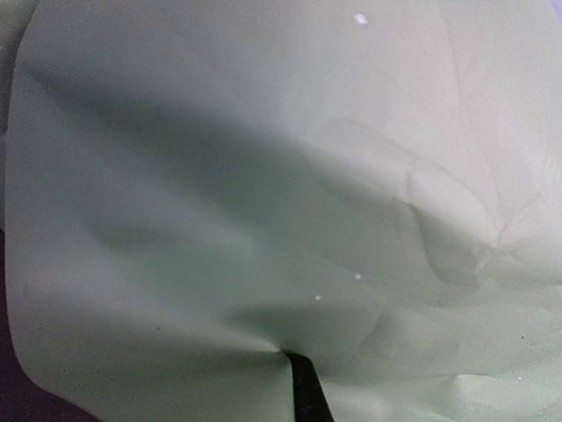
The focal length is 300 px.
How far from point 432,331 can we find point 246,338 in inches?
2.45

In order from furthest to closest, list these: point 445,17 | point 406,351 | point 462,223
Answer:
point 406,351 → point 462,223 → point 445,17

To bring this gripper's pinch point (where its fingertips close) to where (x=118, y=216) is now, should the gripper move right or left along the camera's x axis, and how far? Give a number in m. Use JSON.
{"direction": "left", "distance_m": 0.034}

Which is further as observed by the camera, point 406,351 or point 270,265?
point 406,351

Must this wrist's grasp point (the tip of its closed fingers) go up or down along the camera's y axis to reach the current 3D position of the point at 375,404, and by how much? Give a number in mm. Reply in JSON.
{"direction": "down", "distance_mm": 21}

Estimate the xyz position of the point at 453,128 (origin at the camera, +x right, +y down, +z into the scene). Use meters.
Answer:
(0.034, -0.019, 0.052)

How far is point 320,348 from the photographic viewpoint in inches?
3.41

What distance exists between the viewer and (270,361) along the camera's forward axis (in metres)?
0.083

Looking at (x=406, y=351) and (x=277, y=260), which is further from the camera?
(x=406, y=351)

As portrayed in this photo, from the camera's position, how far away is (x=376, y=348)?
89 mm

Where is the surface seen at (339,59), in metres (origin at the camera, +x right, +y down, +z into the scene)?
(0.009, -0.027, 0.045)

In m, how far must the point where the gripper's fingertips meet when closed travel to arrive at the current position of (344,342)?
0.023

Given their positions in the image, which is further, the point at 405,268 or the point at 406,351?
the point at 406,351

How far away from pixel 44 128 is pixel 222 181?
3.6cm

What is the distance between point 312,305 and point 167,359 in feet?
0.135

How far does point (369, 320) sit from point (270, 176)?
54mm

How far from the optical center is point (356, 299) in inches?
2.99

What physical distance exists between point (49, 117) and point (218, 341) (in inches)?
2.56

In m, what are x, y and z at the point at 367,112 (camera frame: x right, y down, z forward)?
(0.014, -0.019, 0.050)

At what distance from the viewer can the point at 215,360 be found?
0.074m

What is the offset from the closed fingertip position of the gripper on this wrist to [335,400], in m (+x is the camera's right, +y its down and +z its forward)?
(0.017, 0.014, 0.002)

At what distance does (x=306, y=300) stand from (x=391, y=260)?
0.93 inches

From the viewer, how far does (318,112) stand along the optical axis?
0.049m

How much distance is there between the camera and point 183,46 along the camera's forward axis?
0.039 m

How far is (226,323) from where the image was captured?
7.1 centimetres

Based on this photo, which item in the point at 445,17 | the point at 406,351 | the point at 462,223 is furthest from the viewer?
the point at 406,351

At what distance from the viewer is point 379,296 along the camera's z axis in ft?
0.250
